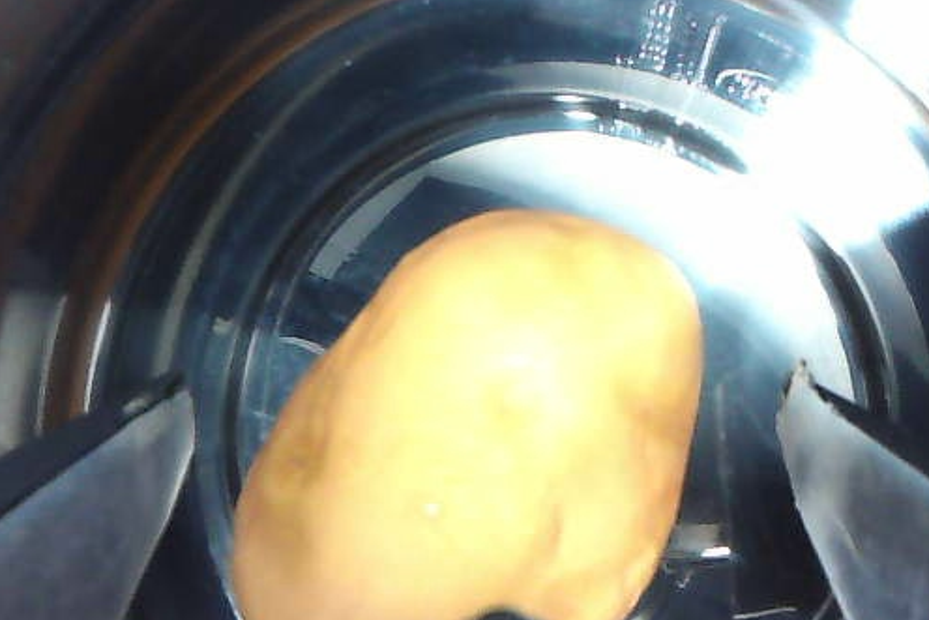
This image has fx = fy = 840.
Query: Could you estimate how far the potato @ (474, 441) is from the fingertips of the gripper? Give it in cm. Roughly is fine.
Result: approximately 3 cm
